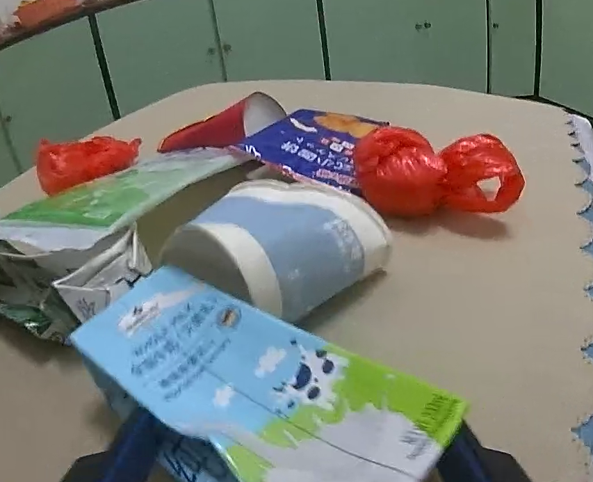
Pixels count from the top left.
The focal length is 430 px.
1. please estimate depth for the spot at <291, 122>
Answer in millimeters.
304 millimeters.
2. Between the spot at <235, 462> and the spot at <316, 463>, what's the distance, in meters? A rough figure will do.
I'd say 0.02 meters.
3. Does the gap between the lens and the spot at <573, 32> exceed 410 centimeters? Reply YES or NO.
NO
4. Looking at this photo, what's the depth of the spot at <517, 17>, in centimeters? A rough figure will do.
Around 194 centimeters.
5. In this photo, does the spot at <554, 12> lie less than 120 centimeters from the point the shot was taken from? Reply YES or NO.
NO
